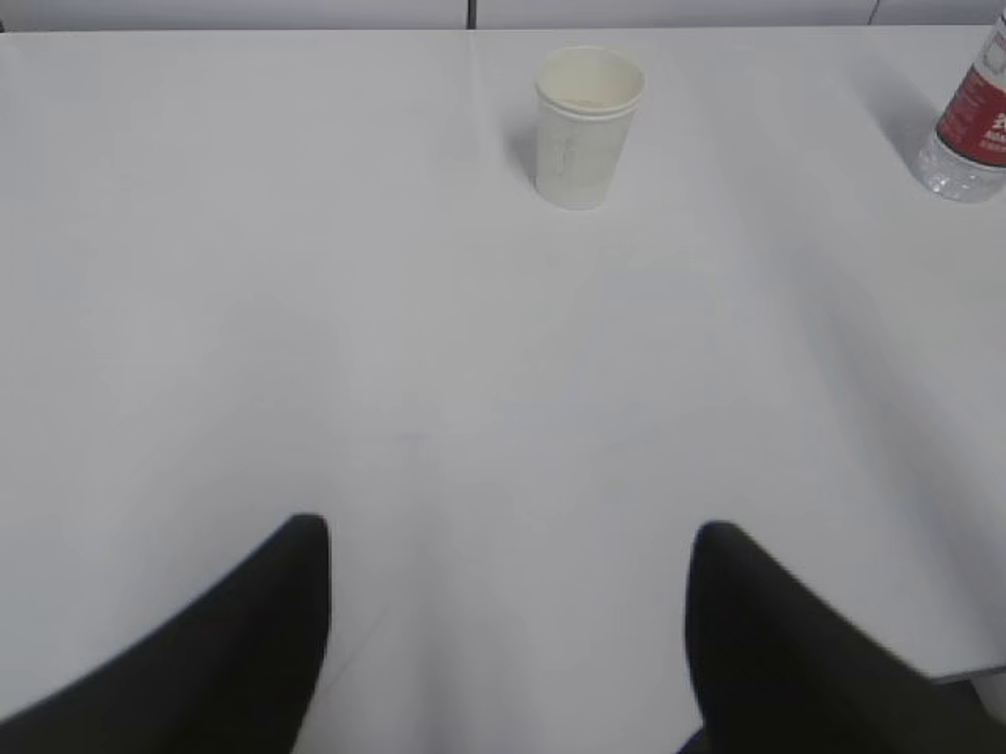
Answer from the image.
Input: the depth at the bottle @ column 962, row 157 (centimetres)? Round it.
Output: Maybe 53 centimetres.
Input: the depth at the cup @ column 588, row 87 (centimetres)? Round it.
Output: Maybe 51 centimetres.
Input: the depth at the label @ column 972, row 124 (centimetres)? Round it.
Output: Maybe 52 centimetres.
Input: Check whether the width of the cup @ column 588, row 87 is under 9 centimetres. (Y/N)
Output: Y
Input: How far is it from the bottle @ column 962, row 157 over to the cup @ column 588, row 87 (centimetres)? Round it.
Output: I get 26 centimetres.
